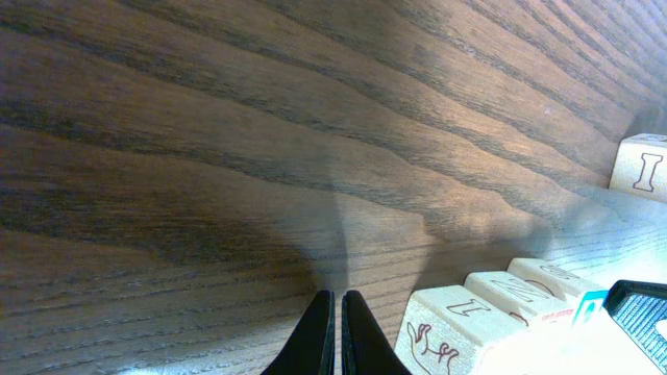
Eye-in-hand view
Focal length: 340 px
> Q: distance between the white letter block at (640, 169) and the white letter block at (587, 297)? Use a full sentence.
The distance from the white letter block at (640, 169) to the white letter block at (587, 297) is 9.3 centimetres.
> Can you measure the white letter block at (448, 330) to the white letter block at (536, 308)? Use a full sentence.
The real-world distance between the white letter block at (448, 330) and the white letter block at (536, 308) is approximately 3.6 centimetres.
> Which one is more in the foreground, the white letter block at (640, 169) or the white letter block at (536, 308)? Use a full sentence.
Checking the white letter block at (640, 169) against the white letter block at (536, 308), the one with less depth is the white letter block at (536, 308).
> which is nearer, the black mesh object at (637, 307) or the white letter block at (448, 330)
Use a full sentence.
Comparing how far the black mesh object at (637, 307) and the white letter block at (448, 330) are from the camera, the nearer is the white letter block.
